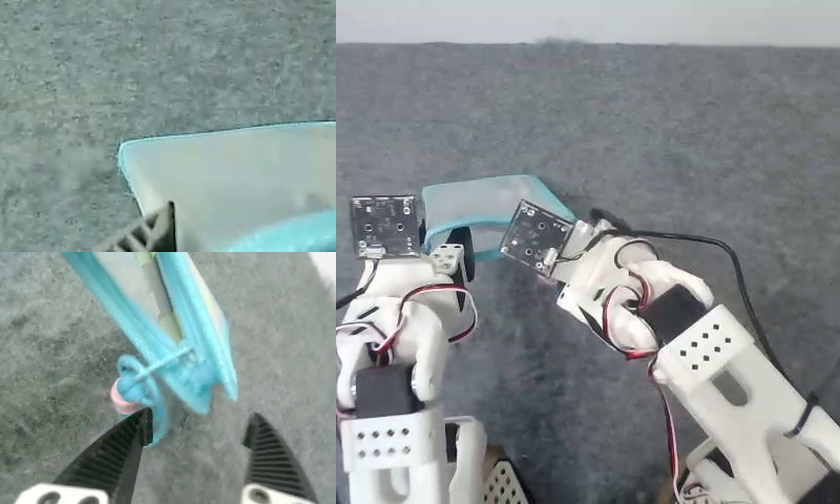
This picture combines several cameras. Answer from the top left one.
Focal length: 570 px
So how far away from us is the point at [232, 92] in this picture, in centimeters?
That's 33.0cm.

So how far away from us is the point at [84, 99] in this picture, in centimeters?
That's 34.0cm.

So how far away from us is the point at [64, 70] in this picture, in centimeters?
That's 35.6cm.

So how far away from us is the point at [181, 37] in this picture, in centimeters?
That's 36.4cm.

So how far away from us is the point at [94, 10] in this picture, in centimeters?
That's 38.8cm.

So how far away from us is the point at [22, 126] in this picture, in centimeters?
That's 33.2cm.

